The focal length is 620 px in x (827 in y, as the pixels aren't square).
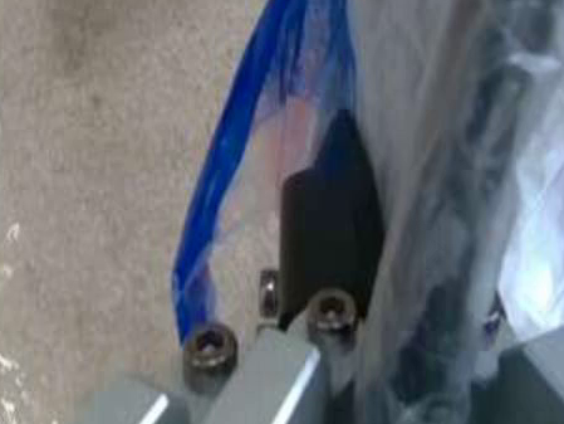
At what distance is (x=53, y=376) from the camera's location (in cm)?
42.2

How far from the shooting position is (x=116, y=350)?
43.7cm

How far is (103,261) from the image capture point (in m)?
0.42

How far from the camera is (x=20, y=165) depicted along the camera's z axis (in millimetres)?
404

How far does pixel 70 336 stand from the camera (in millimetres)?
424

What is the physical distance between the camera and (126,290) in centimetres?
43.3

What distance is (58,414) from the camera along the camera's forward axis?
42.4 centimetres

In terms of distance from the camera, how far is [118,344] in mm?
437

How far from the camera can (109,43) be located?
16.27 inches
